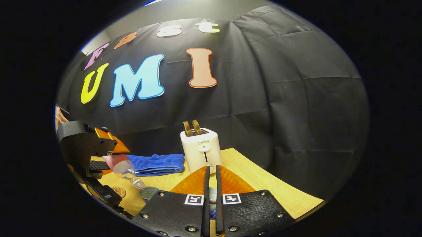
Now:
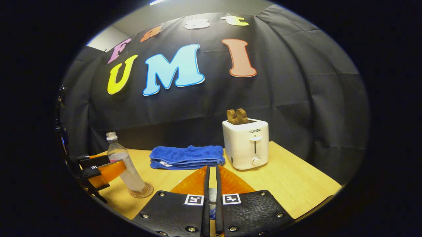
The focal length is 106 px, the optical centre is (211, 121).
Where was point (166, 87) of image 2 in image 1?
[130, 98]
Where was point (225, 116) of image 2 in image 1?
[183, 126]
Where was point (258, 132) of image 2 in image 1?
[207, 143]
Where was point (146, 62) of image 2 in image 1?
[115, 71]
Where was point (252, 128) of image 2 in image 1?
[201, 140]
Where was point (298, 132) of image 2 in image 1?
[258, 138]
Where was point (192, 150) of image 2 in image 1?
[156, 158]
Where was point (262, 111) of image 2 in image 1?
[221, 120]
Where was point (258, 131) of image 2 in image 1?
[207, 143]
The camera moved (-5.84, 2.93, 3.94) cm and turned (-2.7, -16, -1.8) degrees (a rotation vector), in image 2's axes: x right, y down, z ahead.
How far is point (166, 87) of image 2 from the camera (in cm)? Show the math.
Match in image 1: (130, 98)
Lens distortion: too large to triangulate
Estimated depth: about 47.2 cm
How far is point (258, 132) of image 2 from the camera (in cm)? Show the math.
Match in image 1: (207, 143)
Lens distortion: too large to triangulate
Estimated depth: about 27.4 cm
